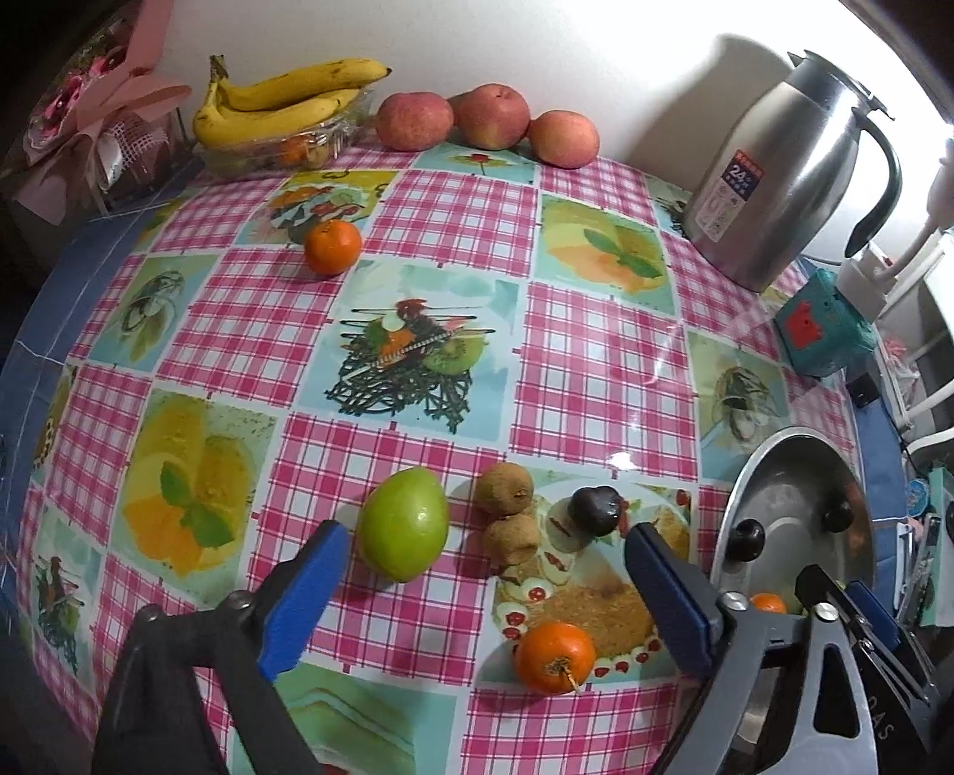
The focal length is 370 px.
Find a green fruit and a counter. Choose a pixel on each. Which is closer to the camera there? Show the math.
Green fruit: at (404, 523), depth ~ 13.9 cm
Counter: at (417, 197), depth ~ 25.9 cm
Compare the depths: 13.9 < 25.9
Answer: green fruit
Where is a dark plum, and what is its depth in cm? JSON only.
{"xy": [594, 511], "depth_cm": 16.6}
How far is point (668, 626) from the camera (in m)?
0.07
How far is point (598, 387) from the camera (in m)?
0.21
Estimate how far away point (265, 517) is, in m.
0.16
